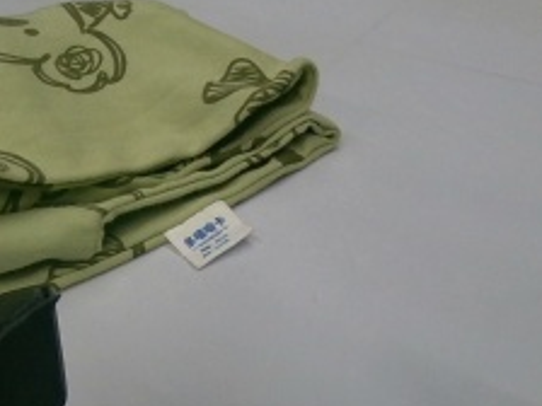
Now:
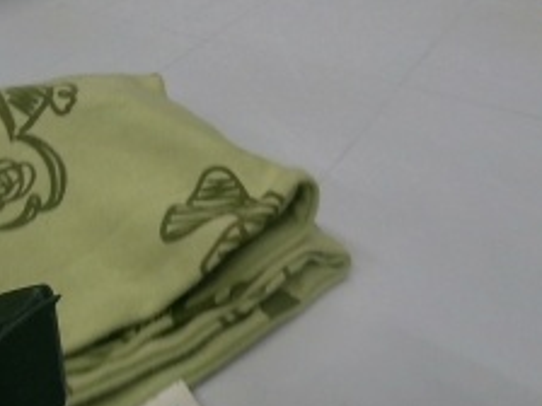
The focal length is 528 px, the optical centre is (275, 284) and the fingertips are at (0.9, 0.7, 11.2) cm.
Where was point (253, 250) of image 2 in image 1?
[269, 116]
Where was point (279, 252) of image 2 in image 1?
[288, 119]
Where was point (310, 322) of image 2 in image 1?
[312, 174]
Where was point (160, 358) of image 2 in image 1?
[204, 182]
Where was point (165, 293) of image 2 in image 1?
[206, 138]
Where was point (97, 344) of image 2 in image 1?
[156, 172]
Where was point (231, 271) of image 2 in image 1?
[253, 129]
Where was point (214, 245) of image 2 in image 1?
[244, 103]
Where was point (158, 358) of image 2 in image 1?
[203, 182]
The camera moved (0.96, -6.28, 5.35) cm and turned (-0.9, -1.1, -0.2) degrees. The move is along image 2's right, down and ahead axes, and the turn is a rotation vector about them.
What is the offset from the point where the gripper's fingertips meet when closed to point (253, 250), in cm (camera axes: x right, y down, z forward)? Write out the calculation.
Same point in image 1: (269, 116)
Lens distortion: small
With the camera's turn undone = (269, 116) rotated by (0.9, 1.1, 0.2) degrees = (280, 107)
Shift in y = 107 − 250 = -143 px
Pixels from centre = 107 − 284 = -177 px
Depth = (focal length × move down − pixels from centre × move ahead) ÷ shift = (528 × (-6.28) − (-177) × 5.35) ÷ (-143) = (-3315.84 − (-946.95)) ÷ (-143) = -2368.89 ÷ (-143) = 16.6 cm
Right of the camera = (x − centre x) × depth ÷ focal length = (253 − 275) × 16.6 ÷ 528 = -0.7 cm
Down from the camera = (y − centre y) × depth ÷ focal length = (250 − 284) × 16.6 ÷ 528 = -1.1 cm
Offset = (right, down, depth) − fingertips = (-0.7, -1.1, 16.6) − (0.9, 0.7, 11.2) = (-1.6, -1.8, 5.4) cm
Would the fingertips close on that exact spot? no
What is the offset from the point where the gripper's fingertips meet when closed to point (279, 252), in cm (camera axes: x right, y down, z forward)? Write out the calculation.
Same point in image 1: (288, 119)
Lens distortion: small
With the camera's turn undone = (288, 119) rotated by (0.9, 1.1, 0.2) degrees = (299, 110)
Shift in y = 110 − 252 = -142 px
Pixels from centre = 110 − 284 = -174 px
Depth = (focal length × move down − pixels from centre × move ahead) ÷ shift = (528 × (-6.28) − (-174) × 5.35) ÷ (-142) = (-3315.84 − (-930.9)) ÷ (-142) = -2384.94 ÷ (-142) = 16.8 cm
Right of the camera = (x − centre x) × depth ÷ focal length = (279 − 275) × 16.8 ÷ 528 = 0.1 cm
Down from the camera = (y − centre y) × depth ÷ focal length = (252 − 284) × 16.8 ÷ 528 = -1.0 cm
Offset = (right, down, depth) − fingertips = (0.1, -1.0, 16.8) − (0.9, 0.7, 11.2) = (-0.8, -1.7, 5.6) cm
Would the fingertips close on that exact spot? no
